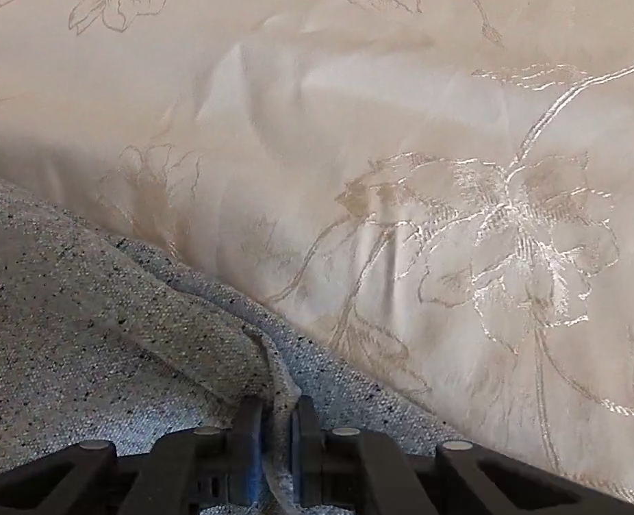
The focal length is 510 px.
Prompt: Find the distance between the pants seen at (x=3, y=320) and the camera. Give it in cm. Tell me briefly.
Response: Relative to the camera, the pants seen at (x=3, y=320) sits at a depth of 15.3 centimeters.

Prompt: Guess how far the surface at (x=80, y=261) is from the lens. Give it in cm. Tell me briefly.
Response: The surface at (x=80, y=261) appears at a camera distance of 15.0 centimeters.

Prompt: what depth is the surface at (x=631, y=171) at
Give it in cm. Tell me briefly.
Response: Seen from the camera, the surface at (x=631, y=171) lies at a depth of 17.4 centimeters.

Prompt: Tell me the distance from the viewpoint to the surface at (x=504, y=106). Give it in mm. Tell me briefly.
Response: Measured from the camera, the surface at (x=504, y=106) is 188 millimeters away.

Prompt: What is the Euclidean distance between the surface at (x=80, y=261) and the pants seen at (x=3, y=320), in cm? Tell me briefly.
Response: The 3D distance between the surface at (x=80, y=261) and the pants seen at (x=3, y=320) comes to 4.0 centimeters.

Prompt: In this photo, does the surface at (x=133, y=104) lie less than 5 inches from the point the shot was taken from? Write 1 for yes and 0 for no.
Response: 0

